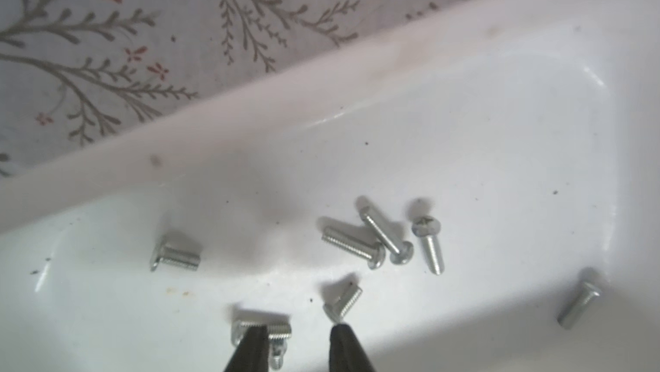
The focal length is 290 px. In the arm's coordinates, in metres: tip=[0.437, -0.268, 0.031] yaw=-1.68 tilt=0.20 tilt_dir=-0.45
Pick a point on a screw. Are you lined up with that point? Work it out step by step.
Screw: pixel (401, 248)
Spot straight below the gripper: (304, 304)
Error right in the picture ≈ 0.036 m
Error up in the picture ≈ 0.021 m
Picture right, in the arm's axes = (cos(yaw), sin(yaw)) = (cos(-1.68), sin(-1.68)) = (-0.109, -0.994)
Picture up, in the arm's axes = (-sin(yaw), cos(yaw)) = (0.994, -0.109)
Move = error right × picture right + error up × picture up = 0.036 × (-0.109, -0.994) + 0.021 × (0.994, -0.109) = (0.017, -0.038) m
Target = tip + move = (0.437, -0.268) + (0.017, -0.038) = (0.454, -0.306) m
Length of the move = √(0.017² + (-0.038)²) = 0.042 m
Lined up (within 0.02 m)? 0.042 ≥ 0.02, so no
